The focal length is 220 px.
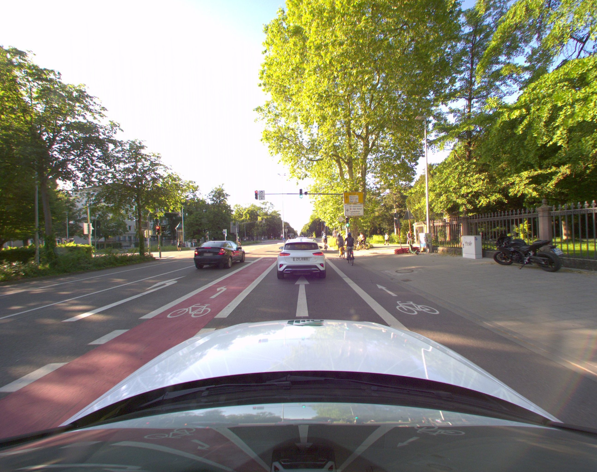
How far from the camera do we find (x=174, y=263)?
51.3 feet

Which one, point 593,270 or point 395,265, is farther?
point 395,265

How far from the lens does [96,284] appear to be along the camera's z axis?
8090mm

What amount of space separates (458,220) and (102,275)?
1839cm

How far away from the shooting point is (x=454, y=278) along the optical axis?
7042 mm

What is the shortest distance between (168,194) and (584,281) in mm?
21400

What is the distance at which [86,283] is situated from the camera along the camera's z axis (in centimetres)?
877

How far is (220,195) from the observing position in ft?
200

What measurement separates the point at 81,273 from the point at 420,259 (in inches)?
743

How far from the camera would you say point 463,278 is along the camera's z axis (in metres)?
6.99

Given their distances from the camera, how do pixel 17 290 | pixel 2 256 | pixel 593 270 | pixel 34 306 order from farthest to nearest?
1. pixel 2 256
2. pixel 17 290
3. pixel 593 270
4. pixel 34 306

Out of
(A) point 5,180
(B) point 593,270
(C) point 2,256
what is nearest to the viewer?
(B) point 593,270

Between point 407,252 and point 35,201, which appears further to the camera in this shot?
point 35,201

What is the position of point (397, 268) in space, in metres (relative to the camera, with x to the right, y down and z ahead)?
(4.17, 1.46, 9.87)

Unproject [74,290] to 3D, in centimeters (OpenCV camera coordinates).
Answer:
(-735, 179, 719)

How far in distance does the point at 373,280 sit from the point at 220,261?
7.20m

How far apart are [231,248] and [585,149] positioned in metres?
12.9

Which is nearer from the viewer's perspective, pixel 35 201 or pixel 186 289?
pixel 186 289

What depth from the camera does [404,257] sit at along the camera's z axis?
12.8 m

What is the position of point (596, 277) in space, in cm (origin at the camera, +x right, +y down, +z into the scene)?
(743, 107, 566)

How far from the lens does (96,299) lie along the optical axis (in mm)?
5817

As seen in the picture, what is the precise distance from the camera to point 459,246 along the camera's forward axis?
12.0 meters

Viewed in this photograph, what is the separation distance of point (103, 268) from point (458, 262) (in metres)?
20.0
